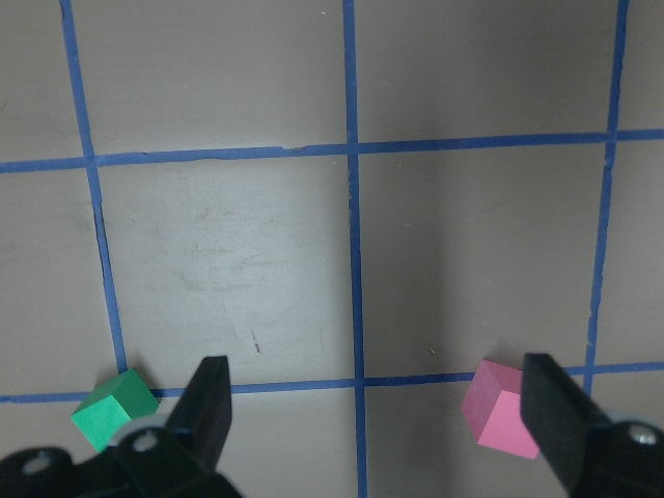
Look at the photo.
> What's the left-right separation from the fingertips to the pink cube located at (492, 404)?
Right 12.4 centimetres
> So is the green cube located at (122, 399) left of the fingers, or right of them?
Left
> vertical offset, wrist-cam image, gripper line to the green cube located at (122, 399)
Down 16.4 centimetres
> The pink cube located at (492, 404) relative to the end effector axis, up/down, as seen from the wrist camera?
Down 16.5 centimetres
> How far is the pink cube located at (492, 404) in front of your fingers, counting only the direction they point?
Approximately 26.7 centimetres
